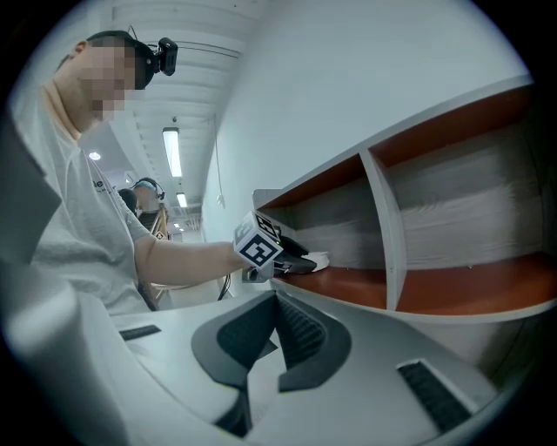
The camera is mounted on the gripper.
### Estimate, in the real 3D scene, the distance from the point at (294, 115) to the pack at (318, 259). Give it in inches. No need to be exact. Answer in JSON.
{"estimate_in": 18}

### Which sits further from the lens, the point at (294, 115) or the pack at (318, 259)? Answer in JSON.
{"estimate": "point at (294, 115)"}

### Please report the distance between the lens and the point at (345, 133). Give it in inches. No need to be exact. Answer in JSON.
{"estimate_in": 10}

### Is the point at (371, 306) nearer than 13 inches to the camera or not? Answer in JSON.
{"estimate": true}

